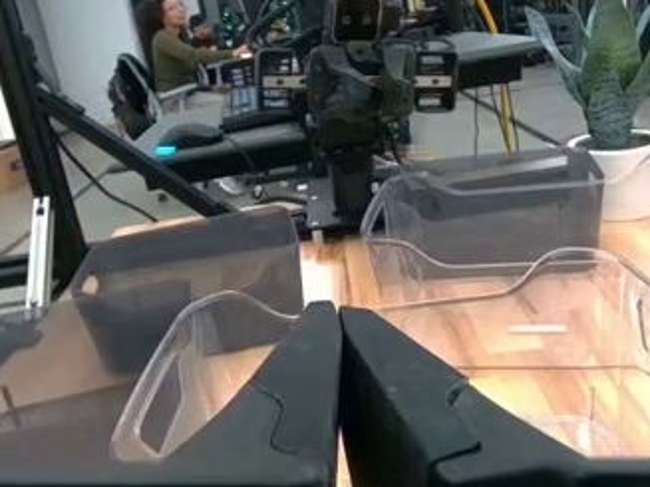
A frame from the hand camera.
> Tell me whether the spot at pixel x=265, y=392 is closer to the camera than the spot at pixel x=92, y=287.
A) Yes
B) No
A
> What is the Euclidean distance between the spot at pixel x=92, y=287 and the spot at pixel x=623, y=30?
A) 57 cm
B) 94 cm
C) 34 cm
A
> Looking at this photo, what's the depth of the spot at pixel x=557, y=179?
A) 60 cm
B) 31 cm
A
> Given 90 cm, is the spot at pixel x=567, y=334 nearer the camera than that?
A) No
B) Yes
B
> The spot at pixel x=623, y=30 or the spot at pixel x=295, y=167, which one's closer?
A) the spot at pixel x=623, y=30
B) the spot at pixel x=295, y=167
A
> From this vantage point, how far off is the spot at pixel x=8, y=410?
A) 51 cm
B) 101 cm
A
